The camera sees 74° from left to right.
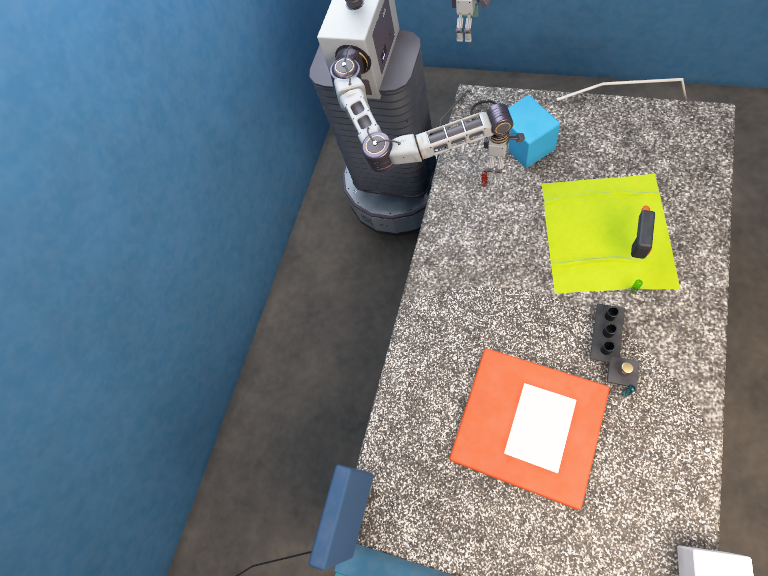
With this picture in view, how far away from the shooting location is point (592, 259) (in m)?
1.84

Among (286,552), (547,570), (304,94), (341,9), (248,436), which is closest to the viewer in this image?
(547,570)

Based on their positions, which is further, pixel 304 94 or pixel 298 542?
pixel 304 94

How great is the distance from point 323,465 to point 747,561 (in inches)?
67.92

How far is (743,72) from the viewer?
2811 millimetres

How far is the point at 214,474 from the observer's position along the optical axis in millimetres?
2590

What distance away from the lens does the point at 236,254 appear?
2.53 metres

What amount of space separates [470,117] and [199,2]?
1.19 metres

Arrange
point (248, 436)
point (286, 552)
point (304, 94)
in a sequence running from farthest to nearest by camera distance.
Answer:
point (304, 94) > point (248, 436) > point (286, 552)

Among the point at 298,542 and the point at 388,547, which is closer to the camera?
the point at 388,547

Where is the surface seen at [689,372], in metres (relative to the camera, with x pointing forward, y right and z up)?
(1.649, 0.990, -0.274)

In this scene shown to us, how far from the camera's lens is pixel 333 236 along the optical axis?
3.00 meters

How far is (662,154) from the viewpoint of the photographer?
6.436 feet

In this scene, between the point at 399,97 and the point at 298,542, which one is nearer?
the point at 399,97

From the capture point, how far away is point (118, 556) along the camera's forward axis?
6.848ft

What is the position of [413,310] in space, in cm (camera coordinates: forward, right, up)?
(190.1, 11.0, -8.4)

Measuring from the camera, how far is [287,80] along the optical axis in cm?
270.9

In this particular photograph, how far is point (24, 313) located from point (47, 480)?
593 mm

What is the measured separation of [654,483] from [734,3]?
236.4 cm

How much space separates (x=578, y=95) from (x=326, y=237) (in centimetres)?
153.6

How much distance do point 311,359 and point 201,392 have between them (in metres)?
0.58

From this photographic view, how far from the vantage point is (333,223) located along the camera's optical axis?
3.04 metres

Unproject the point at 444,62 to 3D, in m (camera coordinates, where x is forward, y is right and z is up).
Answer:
(3.302, 0.393, 1.463)
